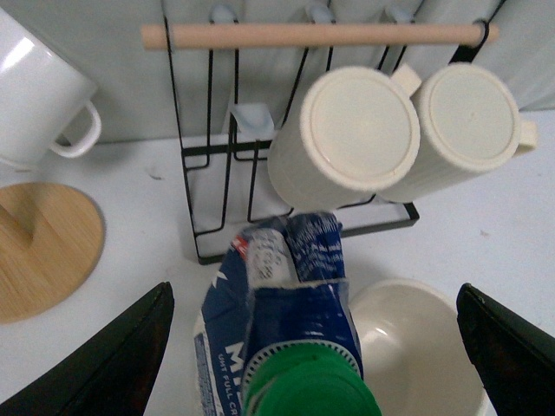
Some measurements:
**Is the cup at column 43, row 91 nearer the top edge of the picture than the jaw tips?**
Yes.

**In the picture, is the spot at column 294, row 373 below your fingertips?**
Yes.

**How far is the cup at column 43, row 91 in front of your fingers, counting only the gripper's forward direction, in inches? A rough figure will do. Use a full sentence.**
Looking down the gripper's axis, the fingertips are behind the cup at column 43, row 91 by 5 inches.

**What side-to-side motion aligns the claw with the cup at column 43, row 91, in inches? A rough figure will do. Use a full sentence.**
The lateral offset of the cup at column 43, row 91 from the gripper fingertips is 5 inches to the left.

